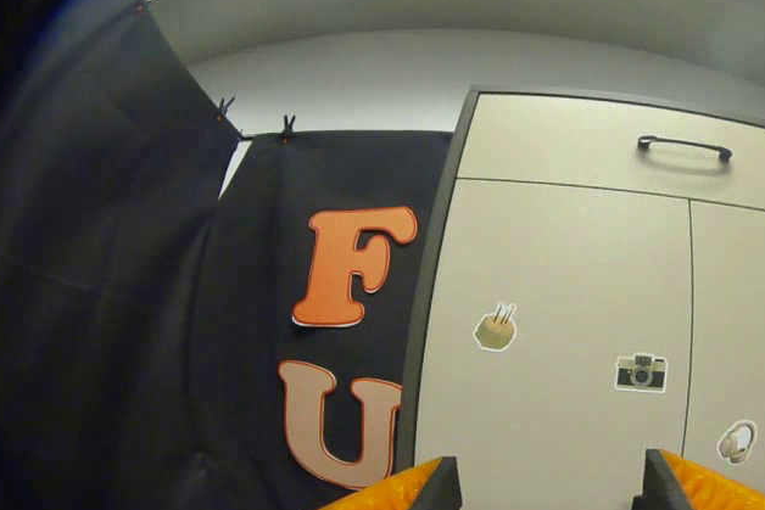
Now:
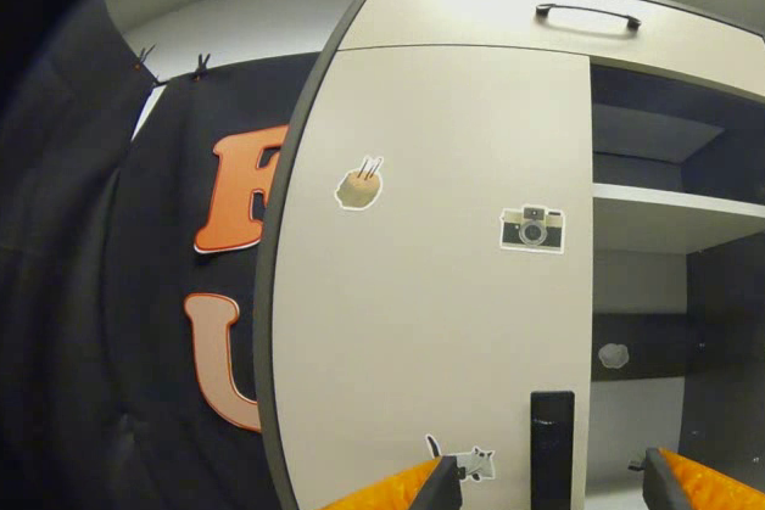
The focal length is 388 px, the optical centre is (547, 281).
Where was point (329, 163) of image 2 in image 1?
[465, 303]
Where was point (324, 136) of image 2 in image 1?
[457, 275]
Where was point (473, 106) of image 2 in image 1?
[591, 256]
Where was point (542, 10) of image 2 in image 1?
[643, 143]
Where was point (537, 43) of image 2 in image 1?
[643, 185]
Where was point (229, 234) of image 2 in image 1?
[328, 310]
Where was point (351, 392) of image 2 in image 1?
[484, 490]
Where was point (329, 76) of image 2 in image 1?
[454, 206]
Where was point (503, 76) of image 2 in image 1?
[616, 224]
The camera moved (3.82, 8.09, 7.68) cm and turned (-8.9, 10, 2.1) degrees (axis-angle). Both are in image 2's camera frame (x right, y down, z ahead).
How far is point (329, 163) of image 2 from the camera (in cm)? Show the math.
Same point in image 1: (465, 303)
Lens distortion: too large to triangulate
Depth ≈ 26.9 cm
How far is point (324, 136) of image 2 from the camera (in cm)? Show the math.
Same point in image 1: (457, 275)
Lens distortion: too large to triangulate
Depth ≈ 27.0 cm
